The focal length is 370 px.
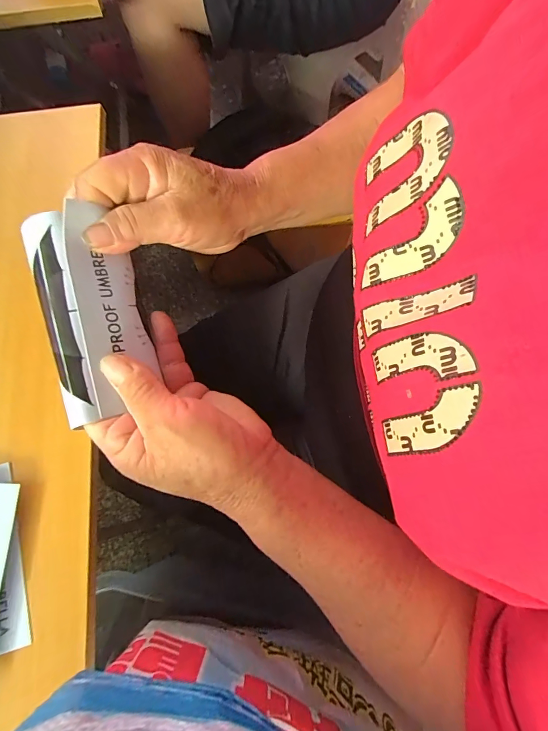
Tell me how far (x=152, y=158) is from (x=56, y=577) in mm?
274

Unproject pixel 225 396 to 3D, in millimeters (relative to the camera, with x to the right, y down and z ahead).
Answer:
(-30, 19, 226)

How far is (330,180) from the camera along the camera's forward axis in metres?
0.255

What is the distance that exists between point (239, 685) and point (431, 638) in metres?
0.120

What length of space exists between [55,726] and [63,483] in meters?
0.146

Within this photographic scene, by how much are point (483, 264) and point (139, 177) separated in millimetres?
177

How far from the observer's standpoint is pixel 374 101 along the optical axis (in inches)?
10.64

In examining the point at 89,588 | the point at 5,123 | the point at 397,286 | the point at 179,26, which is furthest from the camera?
the point at 179,26

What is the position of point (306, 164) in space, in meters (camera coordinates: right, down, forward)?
(0.022, -0.136, 0.247)

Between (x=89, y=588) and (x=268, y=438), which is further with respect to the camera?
(x=89, y=588)

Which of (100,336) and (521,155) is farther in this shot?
(100,336)

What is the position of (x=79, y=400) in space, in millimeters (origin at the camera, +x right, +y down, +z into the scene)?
(-97, 17, 185)

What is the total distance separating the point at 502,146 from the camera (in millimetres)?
140

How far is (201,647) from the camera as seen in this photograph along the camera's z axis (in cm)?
24.5

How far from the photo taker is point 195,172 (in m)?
0.203

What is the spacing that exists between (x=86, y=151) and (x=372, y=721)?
55.2 cm

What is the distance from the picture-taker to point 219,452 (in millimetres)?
179

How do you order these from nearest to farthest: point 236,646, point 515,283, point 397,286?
point 515,283 < point 397,286 < point 236,646

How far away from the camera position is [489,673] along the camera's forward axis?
0.166 metres

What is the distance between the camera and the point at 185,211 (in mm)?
202

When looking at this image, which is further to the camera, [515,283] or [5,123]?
[5,123]

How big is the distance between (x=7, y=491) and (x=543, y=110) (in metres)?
0.352

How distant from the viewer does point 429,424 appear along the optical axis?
0.143 metres
